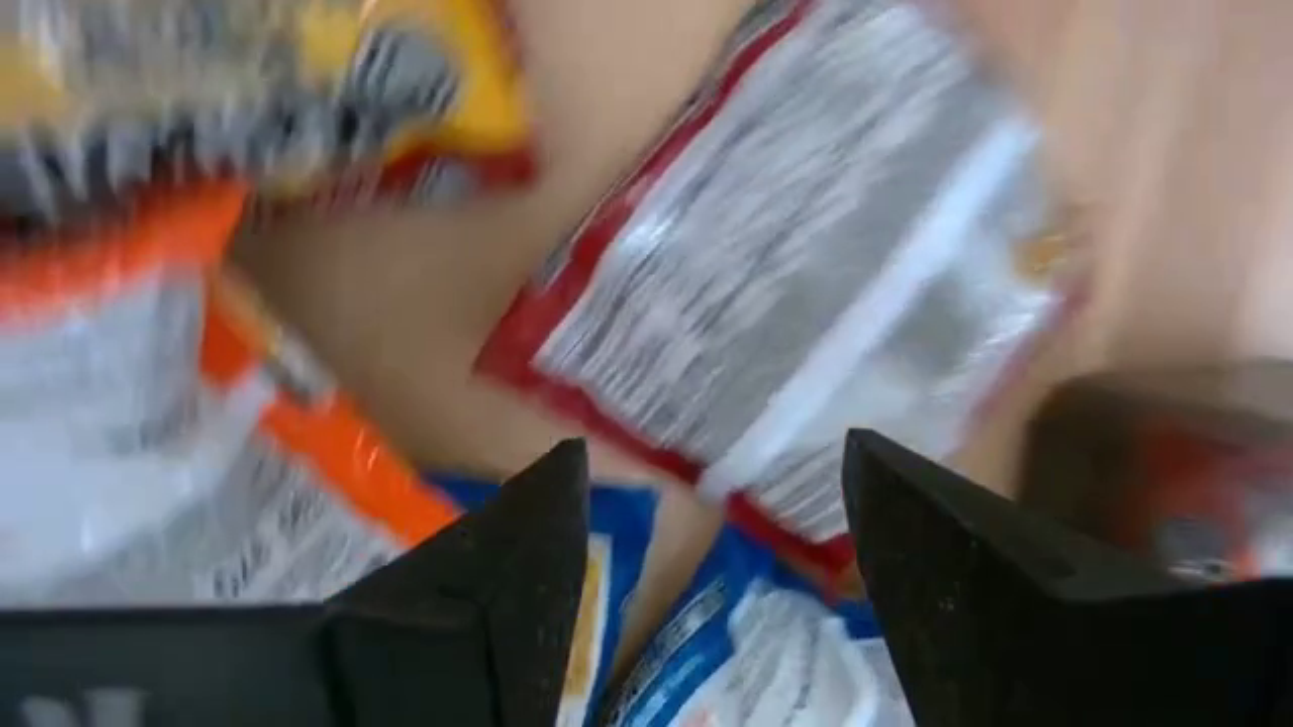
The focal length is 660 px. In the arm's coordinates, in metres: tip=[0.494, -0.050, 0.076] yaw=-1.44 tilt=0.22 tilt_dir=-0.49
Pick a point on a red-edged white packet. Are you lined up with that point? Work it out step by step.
Red-edged white packet: pixel (811, 283)
Spot straight below the gripper: (644, 375)
Offset right in the picture ≈ 0.049 m
Offset up in the picture ≈ 0.026 m
Picture right, in the arm's axes = (cos(yaw), sin(yaw)) = (cos(-1.44), sin(-1.44)) = (0.130, -0.991)
Picture up, in the arm's axes = (-sin(yaw), cos(yaw)) = (0.991, 0.130)
Move = offset right × picture right + offset up × picture up = 0.049 × (0.130, -0.991) + 0.026 × (0.991, 0.130) = (0.032, -0.045) m
New position = tip + move = (0.494, -0.050) + (0.032, -0.045) = (0.526, -0.095) m
Length of the move = √(0.032² + (-0.045)²) = 0.055 m
Lined up (within 0.02 m)? 0.055 ≥ 0.02, so no
